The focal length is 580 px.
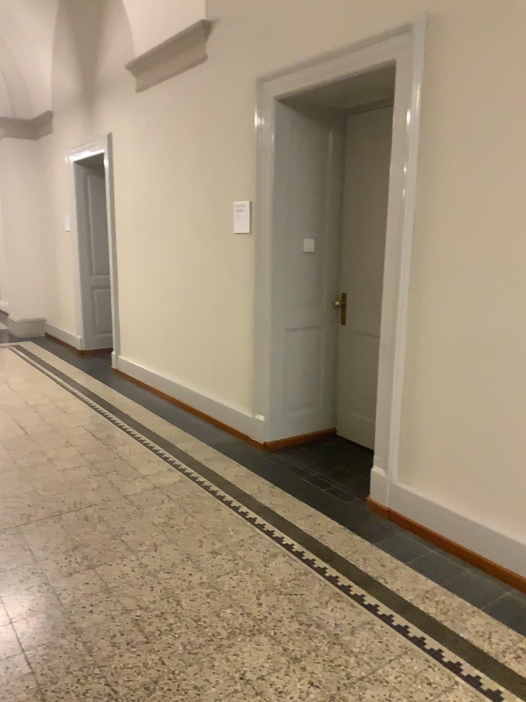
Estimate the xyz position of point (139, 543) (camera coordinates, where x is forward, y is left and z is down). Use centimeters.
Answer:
(288, 60, 99)

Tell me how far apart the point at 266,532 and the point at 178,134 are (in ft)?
10.9

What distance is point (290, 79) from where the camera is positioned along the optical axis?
3.50 m

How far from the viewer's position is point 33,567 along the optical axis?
266cm

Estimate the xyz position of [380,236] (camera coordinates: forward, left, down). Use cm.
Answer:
(394, -81, -73)

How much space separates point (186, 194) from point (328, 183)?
1.29m

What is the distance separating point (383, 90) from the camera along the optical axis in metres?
3.50

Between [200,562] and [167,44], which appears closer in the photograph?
[200,562]

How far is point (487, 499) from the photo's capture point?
2.67m

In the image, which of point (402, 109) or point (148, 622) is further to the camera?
point (402, 109)

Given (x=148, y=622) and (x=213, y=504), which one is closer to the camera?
(x=148, y=622)

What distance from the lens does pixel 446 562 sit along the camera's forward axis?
106 inches

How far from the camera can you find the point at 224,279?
440 cm

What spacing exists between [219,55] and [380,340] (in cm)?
254

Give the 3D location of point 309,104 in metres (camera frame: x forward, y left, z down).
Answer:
(3.82, -0.31, -1.57)

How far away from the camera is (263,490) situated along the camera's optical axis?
3459 mm

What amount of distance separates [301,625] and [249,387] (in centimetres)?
206

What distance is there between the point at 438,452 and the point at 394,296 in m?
0.82

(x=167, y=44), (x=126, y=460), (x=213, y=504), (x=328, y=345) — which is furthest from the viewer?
(x=167, y=44)

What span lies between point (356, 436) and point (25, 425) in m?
2.56

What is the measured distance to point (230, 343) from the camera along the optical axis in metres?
4.41

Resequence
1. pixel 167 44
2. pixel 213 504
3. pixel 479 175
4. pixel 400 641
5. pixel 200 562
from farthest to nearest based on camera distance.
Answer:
1. pixel 167 44
2. pixel 213 504
3. pixel 200 562
4. pixel 479 175
5. pixel 400 641

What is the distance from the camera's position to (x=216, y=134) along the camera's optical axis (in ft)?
14.1
